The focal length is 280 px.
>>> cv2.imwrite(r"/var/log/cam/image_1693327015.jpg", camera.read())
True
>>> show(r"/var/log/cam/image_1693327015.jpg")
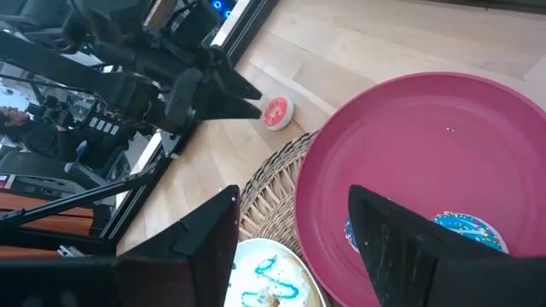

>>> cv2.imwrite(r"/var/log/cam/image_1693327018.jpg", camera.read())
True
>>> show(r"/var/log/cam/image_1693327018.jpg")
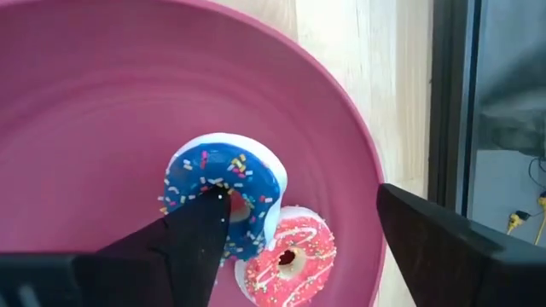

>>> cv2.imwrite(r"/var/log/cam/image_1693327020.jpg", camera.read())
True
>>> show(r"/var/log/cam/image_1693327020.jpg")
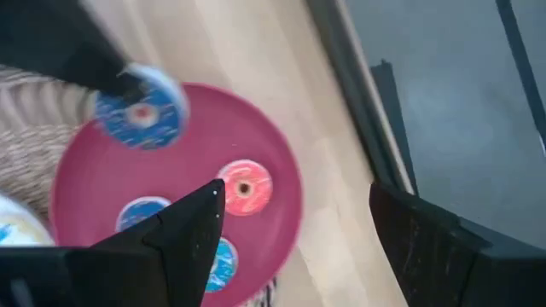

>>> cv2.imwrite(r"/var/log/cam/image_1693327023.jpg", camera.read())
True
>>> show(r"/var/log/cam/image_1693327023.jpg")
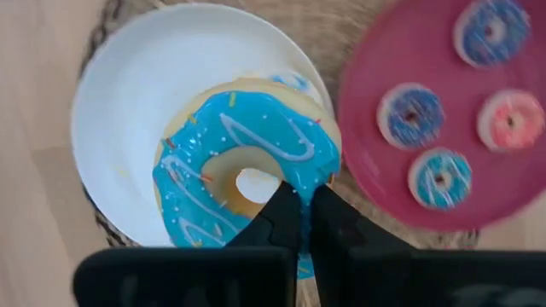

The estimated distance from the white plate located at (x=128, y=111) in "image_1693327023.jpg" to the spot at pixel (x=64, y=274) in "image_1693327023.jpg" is 0.159 metres.
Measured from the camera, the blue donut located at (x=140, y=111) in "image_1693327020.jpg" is 0.166 metres away.
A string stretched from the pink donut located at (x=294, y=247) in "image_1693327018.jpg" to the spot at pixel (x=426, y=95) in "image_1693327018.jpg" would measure 0.136 metres.
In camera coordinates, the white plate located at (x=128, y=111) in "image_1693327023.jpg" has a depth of 0.216 metres.
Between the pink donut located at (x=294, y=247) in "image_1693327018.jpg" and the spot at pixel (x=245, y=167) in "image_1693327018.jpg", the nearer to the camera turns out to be the spot at pixel (x=245, y=167) in "image_1693327018.jpg".
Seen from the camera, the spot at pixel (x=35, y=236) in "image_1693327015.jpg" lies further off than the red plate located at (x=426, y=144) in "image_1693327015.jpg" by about 0.339 metres.
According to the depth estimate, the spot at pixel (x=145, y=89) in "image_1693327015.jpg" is 0.504 metres from the camera.
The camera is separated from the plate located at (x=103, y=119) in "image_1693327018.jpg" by 0.094 metres.
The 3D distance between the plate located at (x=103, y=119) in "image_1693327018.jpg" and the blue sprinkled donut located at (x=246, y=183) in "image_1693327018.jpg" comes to 0.054 metres.
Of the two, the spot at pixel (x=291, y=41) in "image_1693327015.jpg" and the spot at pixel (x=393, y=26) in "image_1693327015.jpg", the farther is the spot at pixel (x=291, y=41) in "image_1693327015.jpg".
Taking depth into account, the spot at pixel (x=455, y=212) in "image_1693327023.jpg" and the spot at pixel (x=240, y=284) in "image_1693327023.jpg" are 0.250 metres apart.
